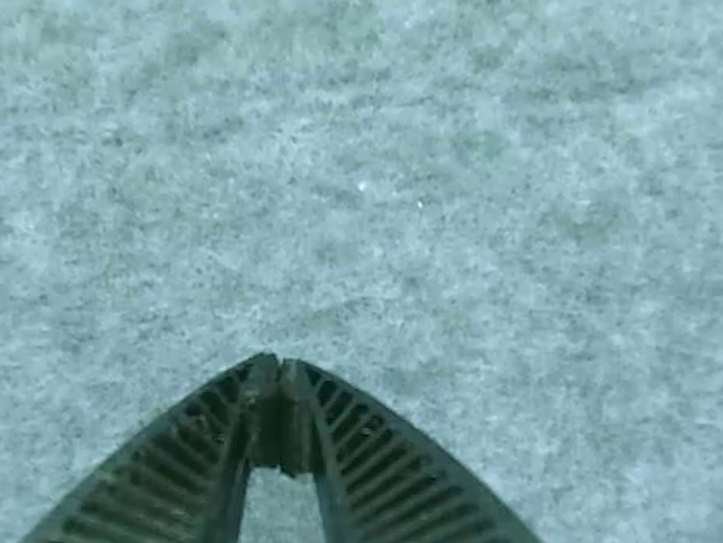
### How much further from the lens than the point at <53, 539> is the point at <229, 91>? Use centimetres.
6.2

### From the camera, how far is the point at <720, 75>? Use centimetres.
14.4

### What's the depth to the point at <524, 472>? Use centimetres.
13.8

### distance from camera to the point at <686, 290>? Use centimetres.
14.0

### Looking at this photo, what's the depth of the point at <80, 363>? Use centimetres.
14.0

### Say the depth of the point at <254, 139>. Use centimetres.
14.4

